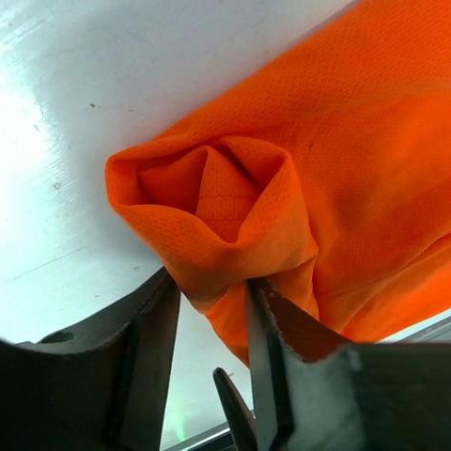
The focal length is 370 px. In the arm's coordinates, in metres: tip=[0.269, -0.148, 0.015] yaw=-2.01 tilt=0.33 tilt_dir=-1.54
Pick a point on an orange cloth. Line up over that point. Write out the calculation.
Orange cloth: at (356, 176)
Where the gripper would land: (212, 271)
Offset right in the image: about 0.055 m
Offset up in the image: about 0.036 m
Image right, in the arm's axes = (cos(yaw), sin(yaw)) = (cos(-2.01), sin(-2.01)) = (-0.425, -0.905)
Image up, in the arm's axes = (-sin(yaw), cos(yaw)) = (0.905, -0.425)
Move = offset right * image right + offset up * image up = 0.055 * (-0.425, -0.905) + 0.036 * (0.905, -0.425) = (0.009, -0.065) m
Goal = tip + move = (0.269, -0.148) + (0.009, -0.065) = (0.278, -0.213) m
Distance to move = sqrt(0.009^2 + (-0.065)^2) = 0.066 m
Lined up already (within 0.02 m)? 0.066 >= 0.02, so no
